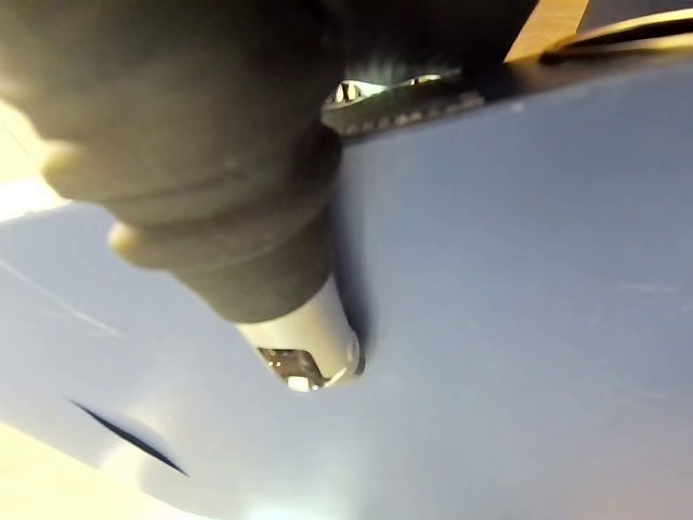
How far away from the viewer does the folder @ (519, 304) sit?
100 mm
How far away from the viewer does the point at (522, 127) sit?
74 mm
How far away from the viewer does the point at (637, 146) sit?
72 mm
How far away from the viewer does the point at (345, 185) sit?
87 mm
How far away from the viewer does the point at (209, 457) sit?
154 mm
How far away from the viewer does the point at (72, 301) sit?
103 mm
